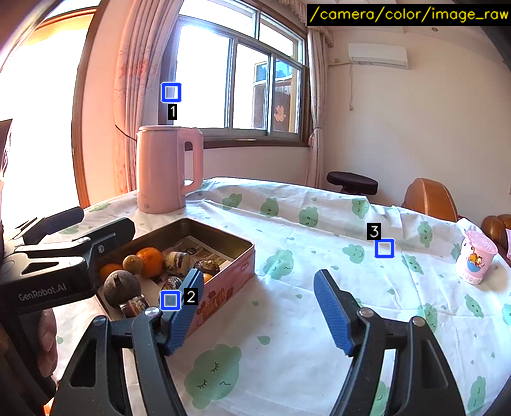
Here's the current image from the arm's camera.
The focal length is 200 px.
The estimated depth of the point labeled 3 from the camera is 0.3m.
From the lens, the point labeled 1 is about 1.0m away.
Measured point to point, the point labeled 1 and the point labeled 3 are 1.3m apart.
